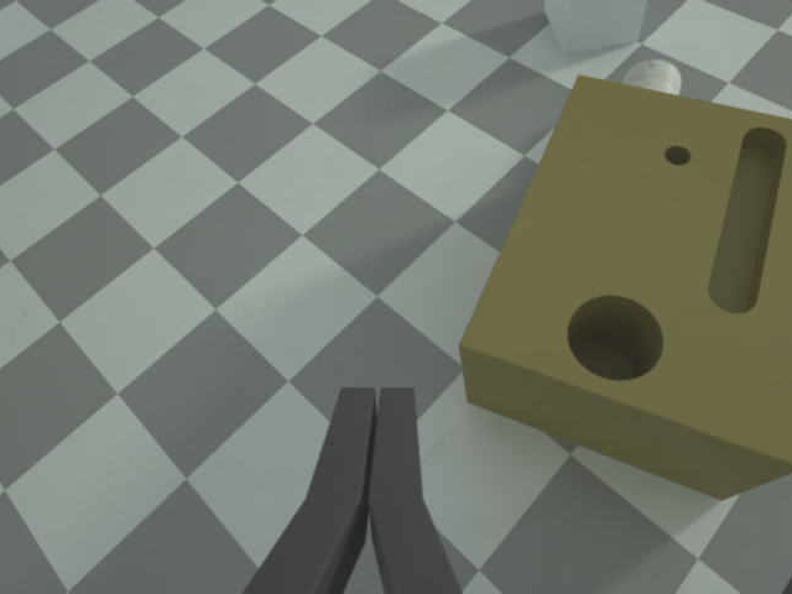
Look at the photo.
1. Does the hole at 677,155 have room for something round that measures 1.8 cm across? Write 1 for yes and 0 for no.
0
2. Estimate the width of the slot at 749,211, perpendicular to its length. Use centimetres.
1.4
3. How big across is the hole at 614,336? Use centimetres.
2.7
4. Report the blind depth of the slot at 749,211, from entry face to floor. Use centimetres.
0.9
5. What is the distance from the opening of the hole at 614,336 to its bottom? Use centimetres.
3.5
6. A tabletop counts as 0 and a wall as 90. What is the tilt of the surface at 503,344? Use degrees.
0
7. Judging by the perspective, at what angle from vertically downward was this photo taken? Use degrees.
30
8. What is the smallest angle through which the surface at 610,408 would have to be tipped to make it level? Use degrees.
90
